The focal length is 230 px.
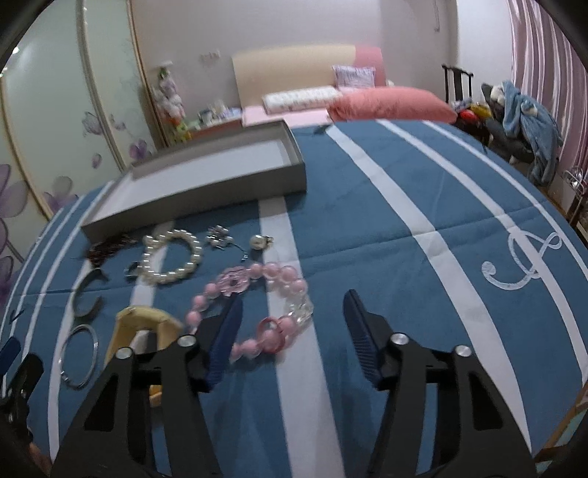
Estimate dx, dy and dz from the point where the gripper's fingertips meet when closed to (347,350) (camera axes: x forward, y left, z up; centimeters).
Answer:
(-0.6, -3.1, -3.2)

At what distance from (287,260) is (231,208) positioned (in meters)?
0.102

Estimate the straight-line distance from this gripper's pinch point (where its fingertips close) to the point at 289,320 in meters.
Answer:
0.015

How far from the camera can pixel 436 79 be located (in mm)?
1800

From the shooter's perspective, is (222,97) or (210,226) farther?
(222,97)

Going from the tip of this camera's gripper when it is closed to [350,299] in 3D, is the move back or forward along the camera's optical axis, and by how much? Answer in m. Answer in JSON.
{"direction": "back", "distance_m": 0.023}

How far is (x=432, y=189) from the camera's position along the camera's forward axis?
22.8cm

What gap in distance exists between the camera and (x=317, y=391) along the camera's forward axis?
0.353ft

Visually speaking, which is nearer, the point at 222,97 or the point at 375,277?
the point at 375,277

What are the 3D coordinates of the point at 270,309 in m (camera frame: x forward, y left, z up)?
(0.151, 0.016, -0.048)

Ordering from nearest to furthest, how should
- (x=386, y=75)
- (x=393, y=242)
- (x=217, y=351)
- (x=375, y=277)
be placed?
(x=217, y=351) < (x=375, y=277) < (x=393, y=242) < (x=386, y=75)

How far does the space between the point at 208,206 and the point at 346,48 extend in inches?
91.26

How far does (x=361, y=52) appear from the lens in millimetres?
1596

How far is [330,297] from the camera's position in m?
0.152

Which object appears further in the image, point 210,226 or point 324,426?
point 210,226

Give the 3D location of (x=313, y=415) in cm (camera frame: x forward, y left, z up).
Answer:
(9.7, -1.1, -9.8)

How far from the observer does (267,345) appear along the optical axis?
0.125m

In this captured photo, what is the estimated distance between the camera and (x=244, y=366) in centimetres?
12.3

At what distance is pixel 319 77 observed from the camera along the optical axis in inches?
69.05

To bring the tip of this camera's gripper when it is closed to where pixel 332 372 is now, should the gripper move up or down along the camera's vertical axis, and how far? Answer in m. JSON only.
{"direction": "down", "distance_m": 0.042}

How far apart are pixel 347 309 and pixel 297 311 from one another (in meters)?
0.046

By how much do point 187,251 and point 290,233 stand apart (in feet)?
0.330

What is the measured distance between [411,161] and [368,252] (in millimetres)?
194

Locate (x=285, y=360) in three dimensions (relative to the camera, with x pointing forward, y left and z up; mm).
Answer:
(124, 5, -74)

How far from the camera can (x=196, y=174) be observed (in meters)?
0.321

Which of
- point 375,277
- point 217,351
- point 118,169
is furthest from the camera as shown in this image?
point 118,169

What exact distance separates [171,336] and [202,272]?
0.070 metres
